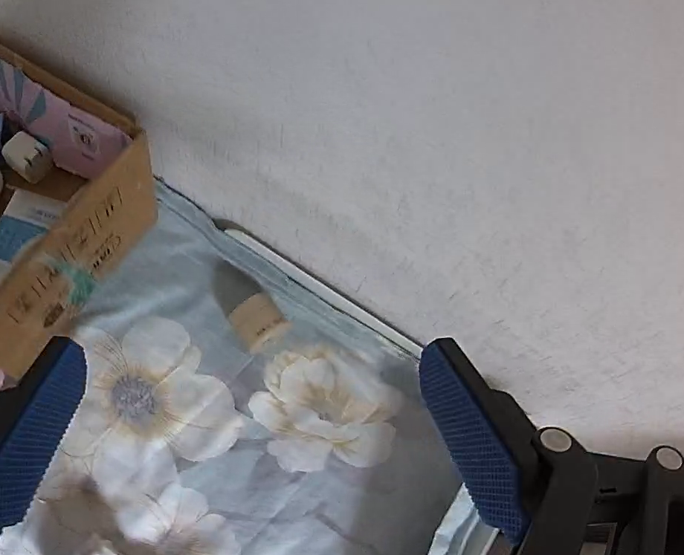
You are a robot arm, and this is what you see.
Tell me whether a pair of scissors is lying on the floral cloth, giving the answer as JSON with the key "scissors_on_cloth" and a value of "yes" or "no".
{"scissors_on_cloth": "no"}
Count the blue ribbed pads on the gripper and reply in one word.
Two
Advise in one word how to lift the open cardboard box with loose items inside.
Upright
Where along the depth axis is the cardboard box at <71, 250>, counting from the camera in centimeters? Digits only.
23
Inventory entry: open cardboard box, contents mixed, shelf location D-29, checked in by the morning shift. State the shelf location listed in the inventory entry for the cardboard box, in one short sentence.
The shelf location is D-29.
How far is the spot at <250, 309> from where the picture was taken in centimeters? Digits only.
29
